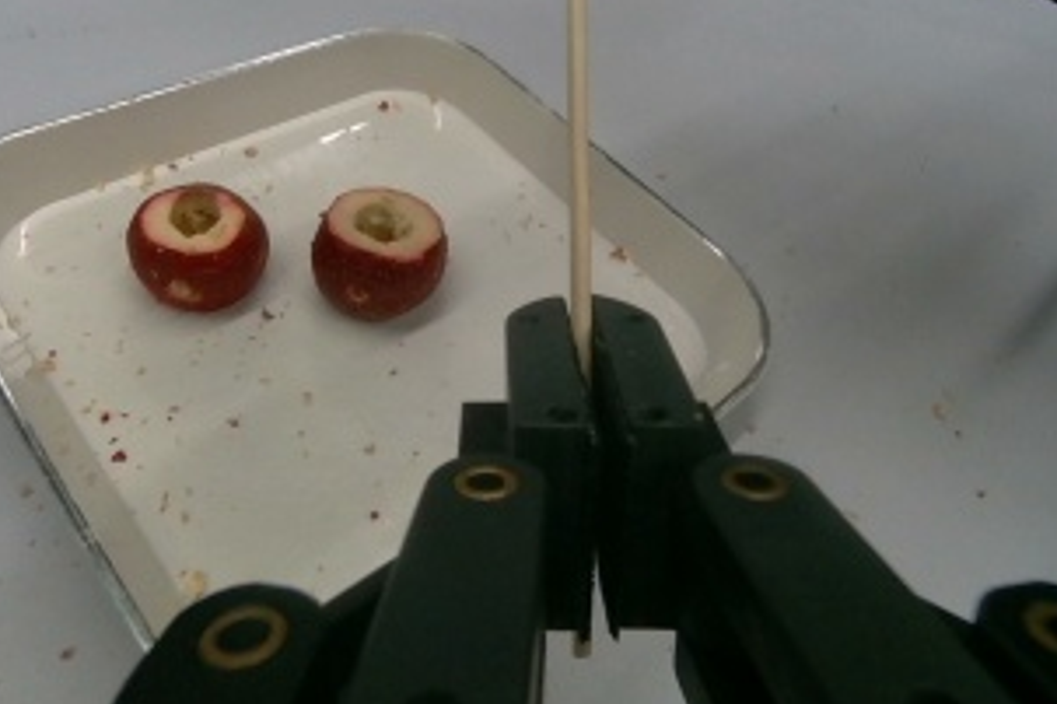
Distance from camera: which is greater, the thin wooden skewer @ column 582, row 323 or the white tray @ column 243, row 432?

The white tray

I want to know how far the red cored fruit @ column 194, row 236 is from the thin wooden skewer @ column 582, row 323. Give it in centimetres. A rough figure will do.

Around 11 centimetres

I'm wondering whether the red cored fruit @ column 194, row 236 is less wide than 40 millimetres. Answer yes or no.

Yes

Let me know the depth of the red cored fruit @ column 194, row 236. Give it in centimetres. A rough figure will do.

Around 17 centimetres

